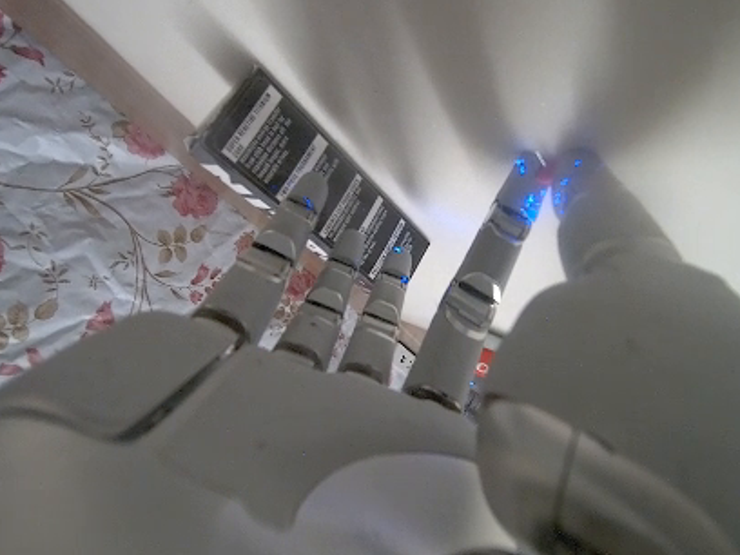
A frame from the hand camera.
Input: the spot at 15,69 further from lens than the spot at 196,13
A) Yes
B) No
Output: A
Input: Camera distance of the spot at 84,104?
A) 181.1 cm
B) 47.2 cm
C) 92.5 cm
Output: B
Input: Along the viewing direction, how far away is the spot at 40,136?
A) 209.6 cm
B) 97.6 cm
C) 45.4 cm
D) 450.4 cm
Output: C
